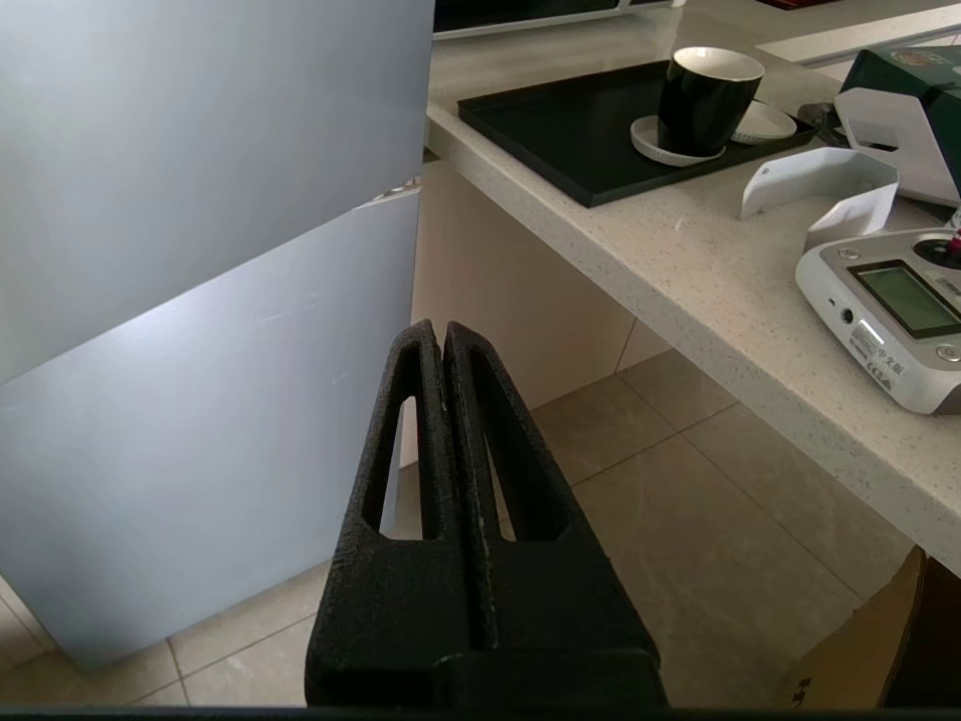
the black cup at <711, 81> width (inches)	3.3
